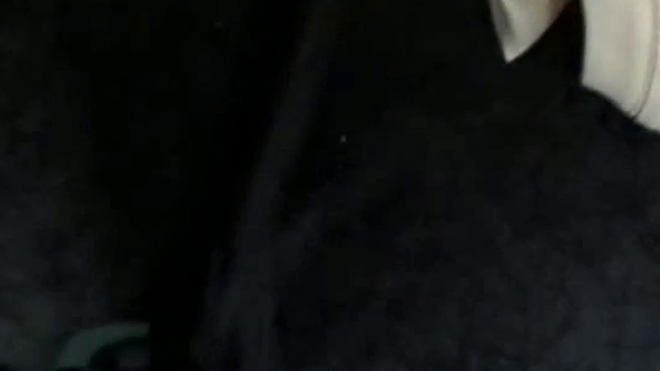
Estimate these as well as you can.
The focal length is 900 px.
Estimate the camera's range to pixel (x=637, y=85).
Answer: about 0.23 m
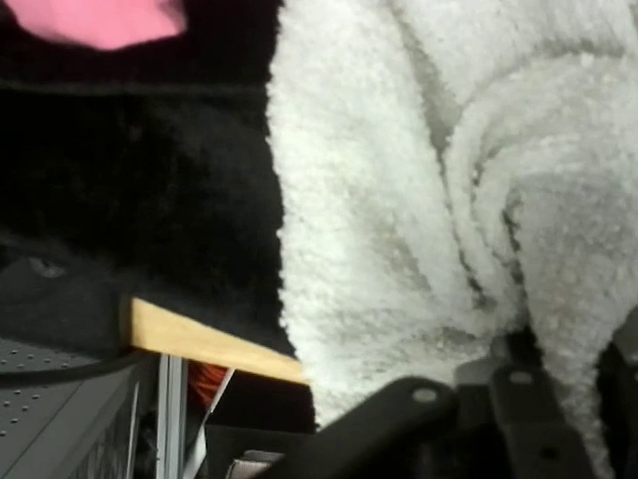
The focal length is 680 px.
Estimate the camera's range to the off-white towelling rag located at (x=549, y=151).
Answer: about 0.12 m
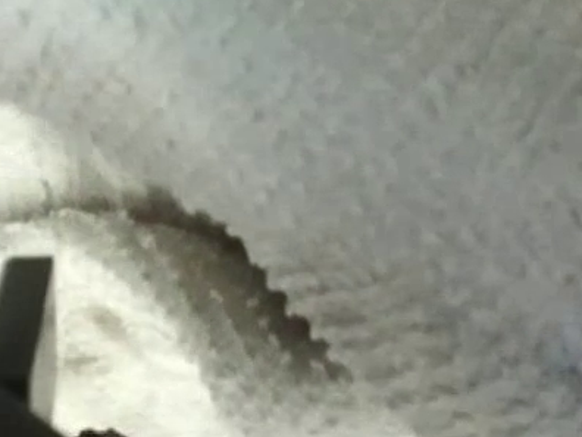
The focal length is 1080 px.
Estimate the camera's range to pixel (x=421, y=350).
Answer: about 0.15 m
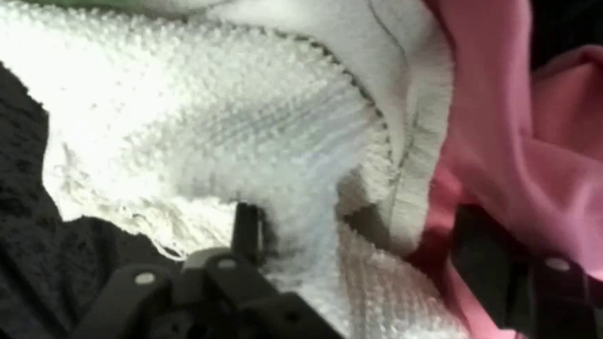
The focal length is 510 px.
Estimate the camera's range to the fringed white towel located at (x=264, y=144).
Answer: about 0.14 m
